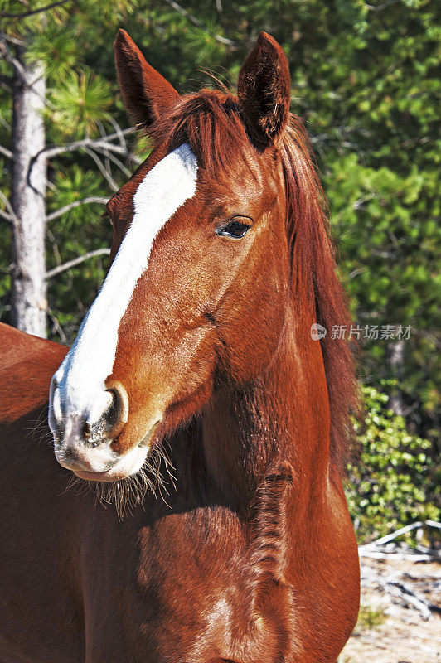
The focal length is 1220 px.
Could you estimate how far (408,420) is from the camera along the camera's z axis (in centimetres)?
1553

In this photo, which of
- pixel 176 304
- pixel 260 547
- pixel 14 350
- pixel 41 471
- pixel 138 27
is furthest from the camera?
pixel 138 27

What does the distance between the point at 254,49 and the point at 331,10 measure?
979cm

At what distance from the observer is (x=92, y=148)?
1251 centimetres

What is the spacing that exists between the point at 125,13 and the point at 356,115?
4478 mm

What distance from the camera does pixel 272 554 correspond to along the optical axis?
3.40 meters

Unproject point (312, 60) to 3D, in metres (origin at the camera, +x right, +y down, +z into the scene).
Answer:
(0.95, -2.81, 12.64)

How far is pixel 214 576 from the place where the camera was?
332cm

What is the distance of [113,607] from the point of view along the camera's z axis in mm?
3447

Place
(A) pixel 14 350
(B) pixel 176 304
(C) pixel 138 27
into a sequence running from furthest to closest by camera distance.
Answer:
(C) pixel 138 27 → (A) pixel 14 350 → (B) pixel 176 304

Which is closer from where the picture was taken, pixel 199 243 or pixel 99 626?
pixel 199 243

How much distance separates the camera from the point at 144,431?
2.72 meters

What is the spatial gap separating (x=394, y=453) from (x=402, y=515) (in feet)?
2.70

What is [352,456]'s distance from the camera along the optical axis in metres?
4.48

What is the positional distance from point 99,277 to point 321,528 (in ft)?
24.9

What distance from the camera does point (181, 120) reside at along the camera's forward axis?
3168 mm

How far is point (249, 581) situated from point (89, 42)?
910cm

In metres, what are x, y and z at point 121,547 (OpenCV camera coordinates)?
(-0.29, 0.63, 3.53)

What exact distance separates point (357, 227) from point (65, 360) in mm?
9446

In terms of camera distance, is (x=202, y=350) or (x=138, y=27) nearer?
(x=202, y=350)

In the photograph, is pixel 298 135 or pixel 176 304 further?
pixel 298 135

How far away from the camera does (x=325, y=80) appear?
42.8 feet

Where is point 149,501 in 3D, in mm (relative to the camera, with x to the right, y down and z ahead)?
(-207, 497, 3549)
